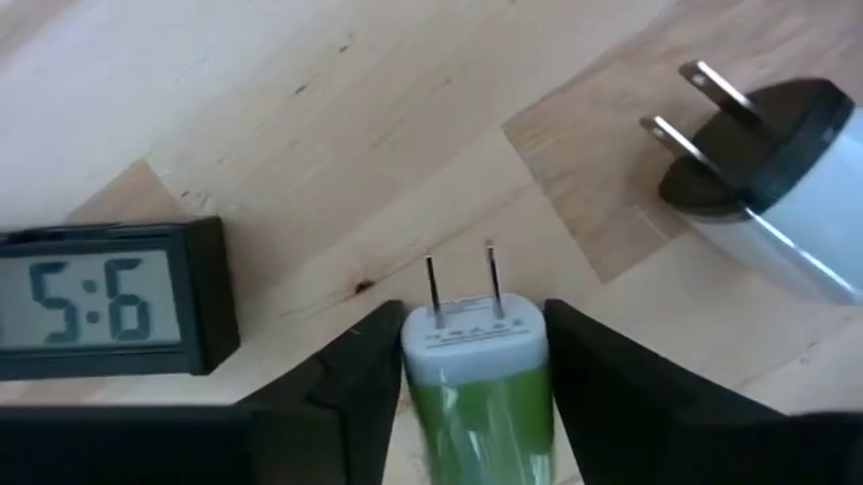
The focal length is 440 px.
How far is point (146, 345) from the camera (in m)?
0.099
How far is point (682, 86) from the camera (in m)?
0.099
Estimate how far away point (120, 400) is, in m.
0.116
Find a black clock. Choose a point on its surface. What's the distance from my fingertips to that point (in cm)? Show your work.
Where the fingertips would meet: at (475, 319), depth: about 10.9 cm
Black clock: at (100, 299), depth: about 9.7 cm
Forward = object depth - fingertip depth = 9.7 - 10.9 = -1.2 cm
Right of the fingertips: about -8.5 cm
Down from the fingertips: about -0.6 cm
Total distance = sqrt(forward^2 + right^2 + down^2) = sqrt((-1.2)^2 + (-8.5)^2 + (-0.6)^2) = 8.6 cm
